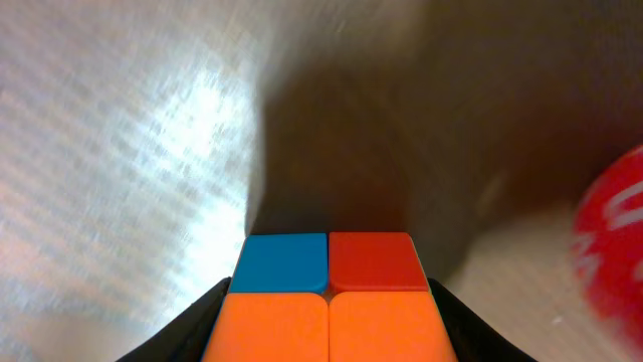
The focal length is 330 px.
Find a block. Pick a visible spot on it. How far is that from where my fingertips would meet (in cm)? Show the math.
Where the fingertips would meet: pixel (320, 297), depth ≈ 9.5 cm
Block: pixel (282, 265), depth ≈ 8.3 cm
Forward = object depth - fingertip depth = 8.3 - 9.5 = -1.2 cm
Right of the fingertips ≈ -0.9 cm
Down from the fingertips ≈ -1.2 cm
Distance = √(forward² + right² + down²) = √((-1.2)² + (-0.9)² + (-1.2)²) = 1.9 cm
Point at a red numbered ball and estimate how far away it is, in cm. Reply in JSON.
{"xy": [608, 229], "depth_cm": 7.2}
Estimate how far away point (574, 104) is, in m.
0.081
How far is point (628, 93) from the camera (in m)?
0.080
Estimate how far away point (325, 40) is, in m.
0.075
